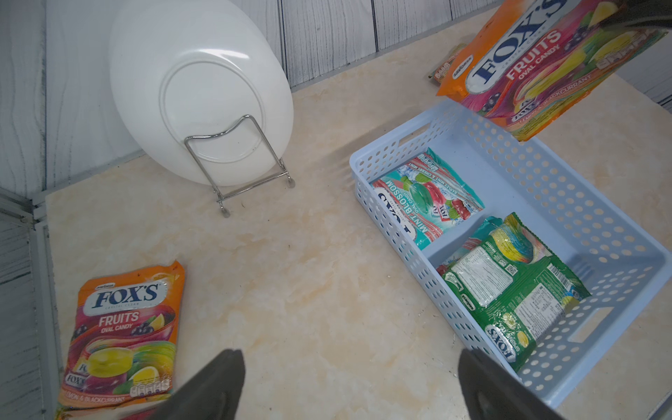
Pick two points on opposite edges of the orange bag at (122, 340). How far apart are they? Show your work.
Real span ≈ 12.4 cm
Edge pixels: (73, 335), (175, 346)
Apparent span = √((175 − 73)² + (346 − 335)²) = 103 px
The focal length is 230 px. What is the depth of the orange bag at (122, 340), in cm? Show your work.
Depth = focal length × real span / apparent span = 230 × 12.4 / 103 = 27.7 cm
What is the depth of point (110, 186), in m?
0.39
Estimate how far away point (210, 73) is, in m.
0.26
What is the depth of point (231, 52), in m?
0.26
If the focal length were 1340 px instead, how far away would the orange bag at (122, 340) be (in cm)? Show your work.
Depth = focal length × real span / apparent span = 1340 × 12.4 / 103 = 161.3 cm
